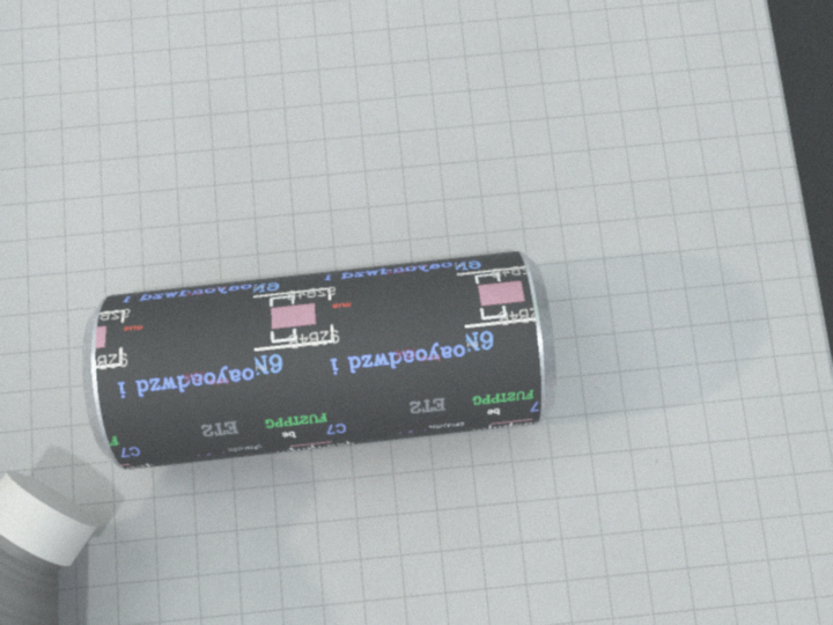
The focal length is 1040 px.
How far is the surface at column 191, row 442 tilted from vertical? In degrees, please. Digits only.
33
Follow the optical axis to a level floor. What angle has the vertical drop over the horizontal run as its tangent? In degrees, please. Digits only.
78
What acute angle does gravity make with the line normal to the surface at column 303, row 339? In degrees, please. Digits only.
3
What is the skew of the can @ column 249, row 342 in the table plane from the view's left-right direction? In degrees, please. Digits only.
6
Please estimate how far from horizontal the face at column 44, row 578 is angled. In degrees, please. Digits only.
71
